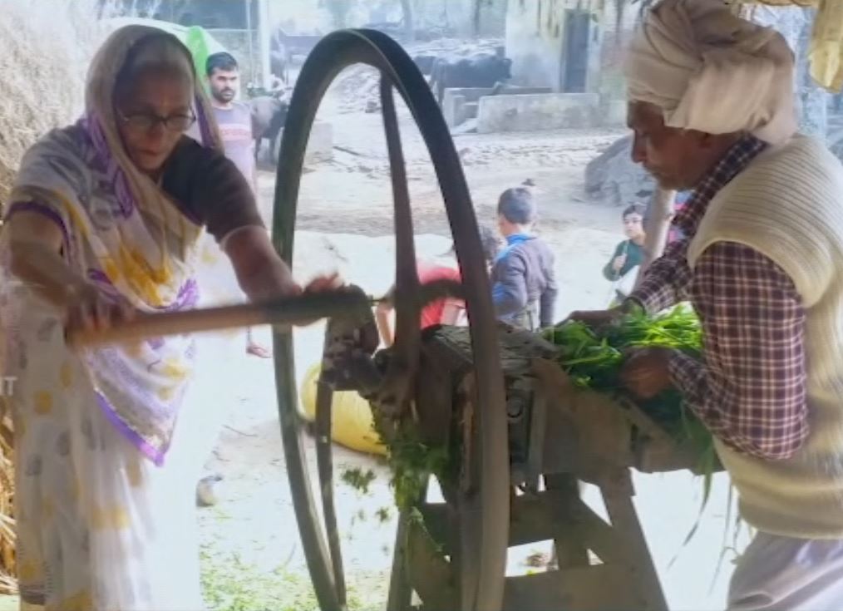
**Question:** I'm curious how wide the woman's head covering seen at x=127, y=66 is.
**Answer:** ~0.21 meters.

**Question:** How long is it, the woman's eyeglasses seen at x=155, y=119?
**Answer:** ~0.14 meters.

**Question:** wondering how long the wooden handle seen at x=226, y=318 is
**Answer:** ~0.49 meters.

